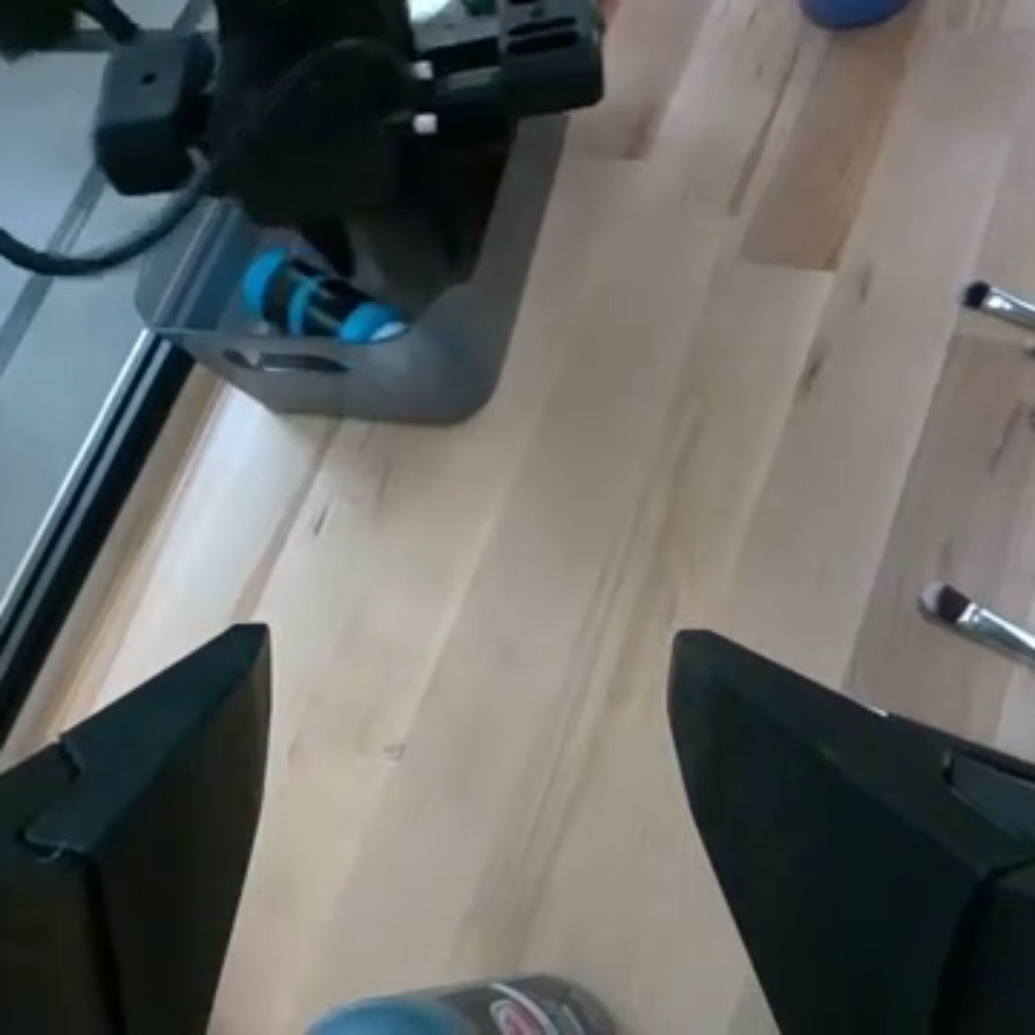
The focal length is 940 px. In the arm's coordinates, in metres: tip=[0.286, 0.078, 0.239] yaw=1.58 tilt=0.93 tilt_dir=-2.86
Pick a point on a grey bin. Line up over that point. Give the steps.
Grey bin: pixel (415, 378)
Where the gripper would land: (671, 933)
Gap right in the image: about -0.061 m
Gap up in the image: about 0.196 m
Image right, in the arm's axes = (cos(yaw), sin(yaw)) = (cos(1.58), sin(1.58)) = (-0.009, 1.000)
Image up, in the arm's axes = (-sin(yaw), cos(yaw)) = (-1.000, -0.009)
Move = gap right * image right + gap up * image up = -0.061 * (-0.009, 1.000) + 0.196 * (-1.000, -0.009) = (-0.195, -0.063) m
New position = tip + move = (0.286, 0.078) + (-0.195, -0.063) = (0.091, 0.015) m
Length of the move = sqrt((-0.195)^2 + (-0.063)^2) = 0.205 m
Already lined up (within 0.02 m)? 0.205 >= 0.02, so no
